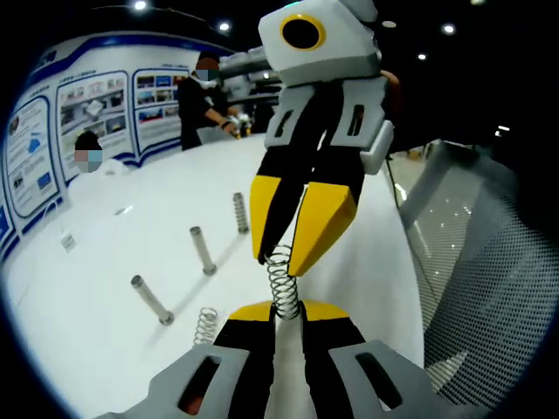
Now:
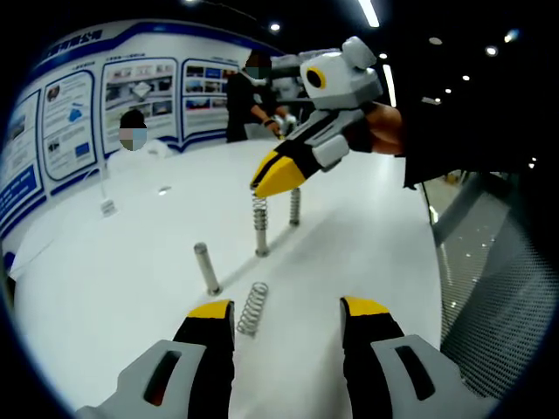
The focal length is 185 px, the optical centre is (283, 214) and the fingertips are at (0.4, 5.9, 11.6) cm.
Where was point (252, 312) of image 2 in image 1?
[204, 341]
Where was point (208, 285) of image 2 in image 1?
[158, 316]
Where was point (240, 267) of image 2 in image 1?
[190, 290]
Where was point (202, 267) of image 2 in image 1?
[145, 299]
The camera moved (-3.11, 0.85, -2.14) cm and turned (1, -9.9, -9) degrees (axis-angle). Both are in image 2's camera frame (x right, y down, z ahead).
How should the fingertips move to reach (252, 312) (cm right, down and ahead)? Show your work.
Same point in image 1: (204, 341)
Lens distortion: too large to triangulate
Depth by eye: about 14.4 cm
Right of the camera: about -2.6 cm
Down from the camera: about 8.6 cm
Offset = (right, down, depth) - fingertips = (-2.6, 8.6, 14.4) - (0.4, 5.9, 11.6) = (-3.0, 2.7, 2.8) cm
If I closed now, would that point be between the fingertips? no
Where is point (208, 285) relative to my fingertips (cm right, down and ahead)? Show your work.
Same point in image 1: (158, 316)
Lens distortion: too large to triangulate
Depth by eye: about 16.0 cm
Right of the camera: about -7.3 cm
Down from the camera: about 6.9 cm
Offset = (right, down, depth) - fingertips = (-7.3, 6.9, 16.0) - (0.4, 5.9, 11.6) = (-7.7, 1.0, 4.4) cm
If I closed now, would that point be between the fingertips? no
